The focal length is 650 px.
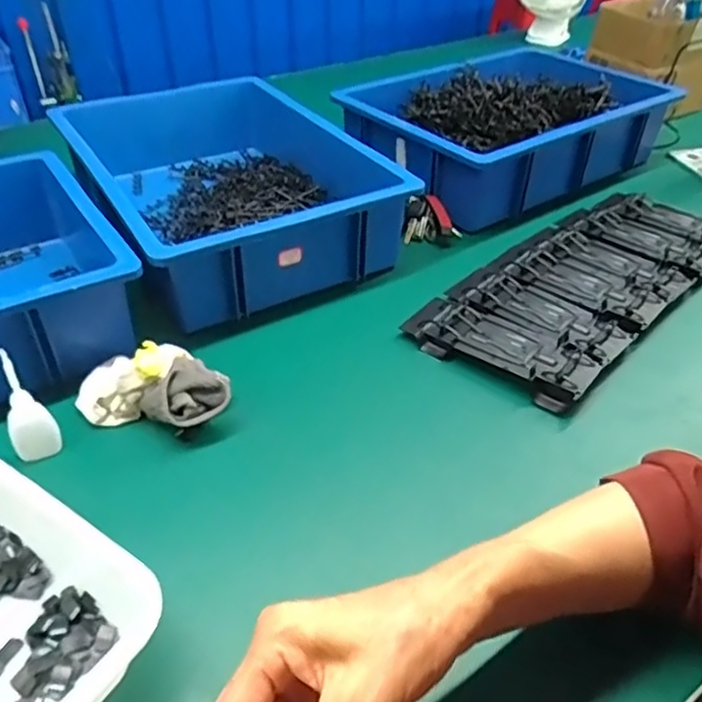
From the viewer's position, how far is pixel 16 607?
1.448ft

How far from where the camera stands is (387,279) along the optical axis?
0.76m

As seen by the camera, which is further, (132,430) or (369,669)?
(132,430)

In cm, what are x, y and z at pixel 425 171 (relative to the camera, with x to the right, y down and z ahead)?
(9.5, -23.1, 82.8)

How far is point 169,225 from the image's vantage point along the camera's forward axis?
0.82 m

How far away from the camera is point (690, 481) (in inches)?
15.49

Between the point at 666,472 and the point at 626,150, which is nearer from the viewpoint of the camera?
the point at 666,472

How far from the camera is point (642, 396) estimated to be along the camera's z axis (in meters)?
0.60

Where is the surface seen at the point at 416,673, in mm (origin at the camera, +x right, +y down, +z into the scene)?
(30, 148, 296)

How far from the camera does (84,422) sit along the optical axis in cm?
57.1

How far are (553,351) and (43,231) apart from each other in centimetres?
60.9

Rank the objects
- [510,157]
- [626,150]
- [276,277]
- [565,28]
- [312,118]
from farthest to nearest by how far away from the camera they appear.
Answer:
[565,28]
[626,150]
[312,118]
[510,157]
[276,277]

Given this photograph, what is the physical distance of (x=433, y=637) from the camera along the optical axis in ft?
1.00

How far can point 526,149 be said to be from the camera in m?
0.79

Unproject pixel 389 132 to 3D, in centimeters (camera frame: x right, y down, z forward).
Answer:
(5.1, -28.8, 85.3)

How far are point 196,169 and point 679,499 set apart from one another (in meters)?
0.80

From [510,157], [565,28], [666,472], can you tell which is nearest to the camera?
[666,472]

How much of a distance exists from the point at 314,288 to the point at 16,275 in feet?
1.14

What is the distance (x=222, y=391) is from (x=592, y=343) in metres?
0.36

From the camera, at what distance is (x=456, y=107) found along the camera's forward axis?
3.188 ft

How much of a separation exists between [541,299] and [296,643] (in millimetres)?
502

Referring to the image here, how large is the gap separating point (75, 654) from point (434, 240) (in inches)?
23.60

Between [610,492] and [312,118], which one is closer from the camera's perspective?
[610,492]
